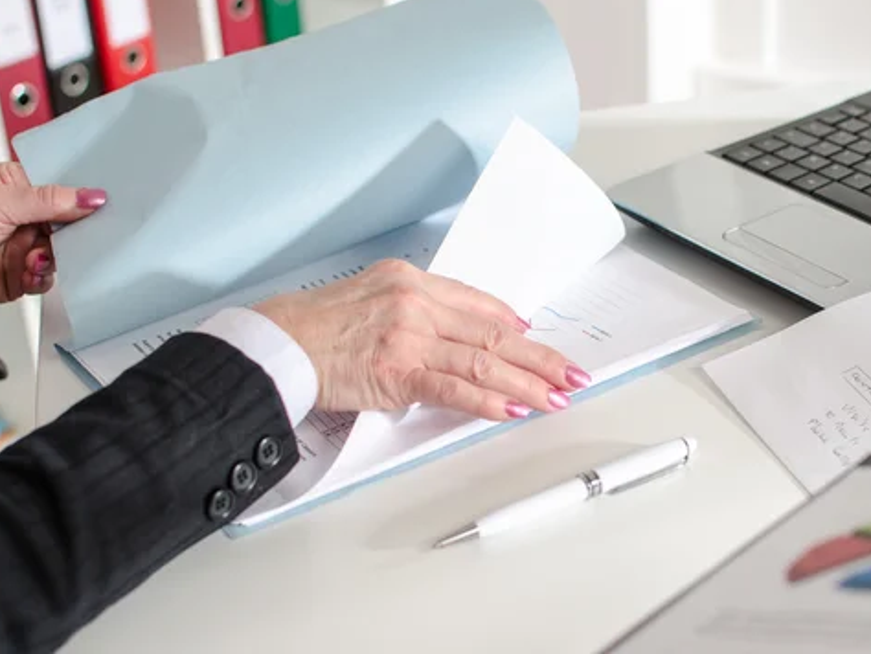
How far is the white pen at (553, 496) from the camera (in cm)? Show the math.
Opposite edges: (435, 548), (696, 443)
Real size parallel to the image plane ≈ 15.4 cm
Size in pixels = √((696 - 435)² + (548 - 443)²) = 281 px
Focal length ≈ 1290 px
Depth = focal length · real size / size in pixels = 1290 · 15.4 / 281 = 70.7 cm
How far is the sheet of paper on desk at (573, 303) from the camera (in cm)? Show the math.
Opposite edges: (516, 116), (235, 525)
Real size parallel to the image plane ≈ 33.7 cm
Size in pixels = √((516 - 235)² + (525 - 116)²) = 496 px
Depth = focal length · real size / size in pixels = 1290 · 33.7 / 496 = 87.6 cm
